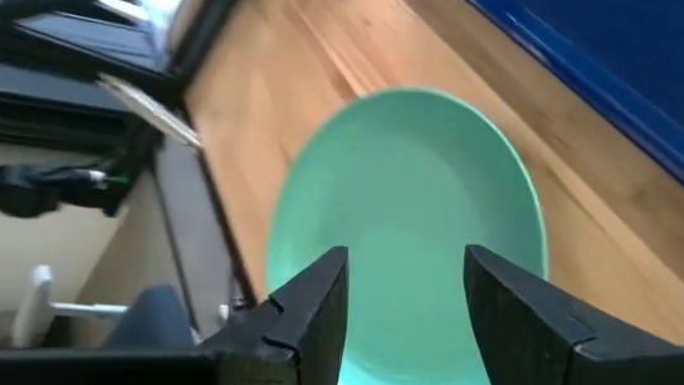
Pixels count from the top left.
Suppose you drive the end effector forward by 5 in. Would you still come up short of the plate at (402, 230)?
Yep.
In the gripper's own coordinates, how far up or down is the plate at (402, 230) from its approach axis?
Down: 3.5 in.
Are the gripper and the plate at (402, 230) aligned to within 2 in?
Nope.
